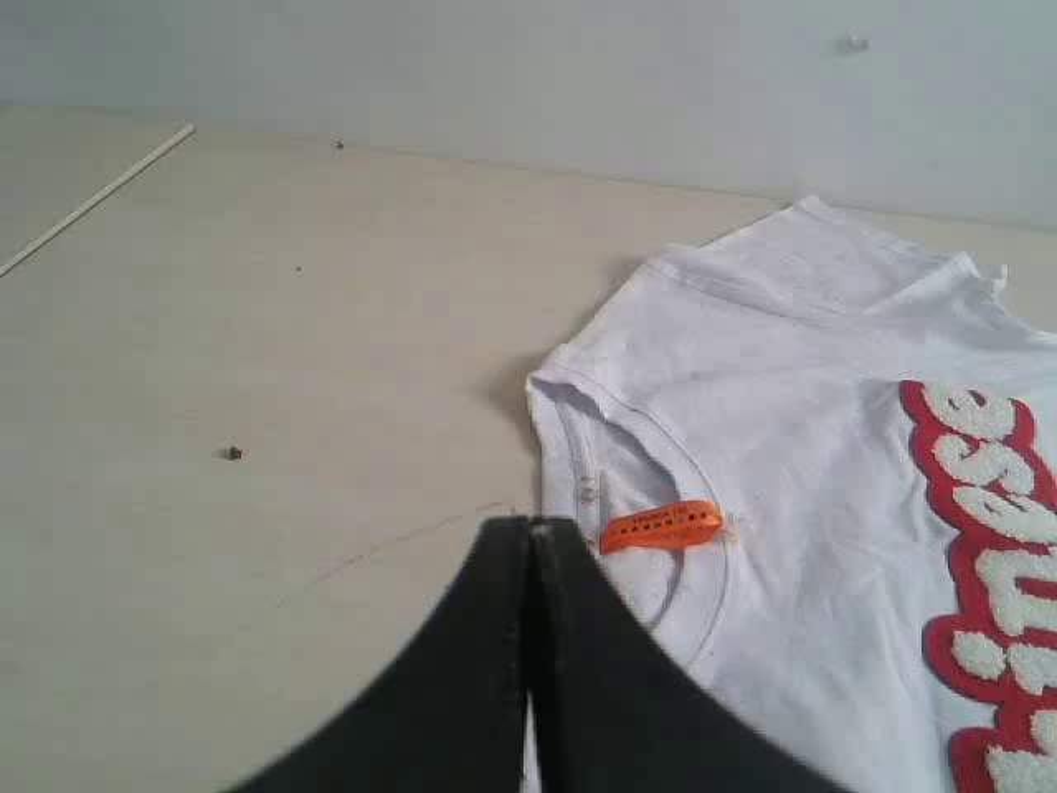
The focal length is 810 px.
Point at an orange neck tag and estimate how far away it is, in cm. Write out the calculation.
Position in the image: (661, 526)
Edges: (654, 509), (665, 548)
Span in the image = √((665 - 654)² + (548 - 509)²) = 41 px
Actual span ≈ 1.7 cm
Depth = focal length · actual span / span in the image = 810 · 1.7 / 41 = 33.6 cm
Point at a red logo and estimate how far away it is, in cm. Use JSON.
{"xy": [991, 579], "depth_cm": 34.4}
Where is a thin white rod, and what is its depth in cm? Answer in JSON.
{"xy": [91, 202], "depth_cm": 55.8}
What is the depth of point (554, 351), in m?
0.45
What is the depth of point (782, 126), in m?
0.63
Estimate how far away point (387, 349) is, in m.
0.45
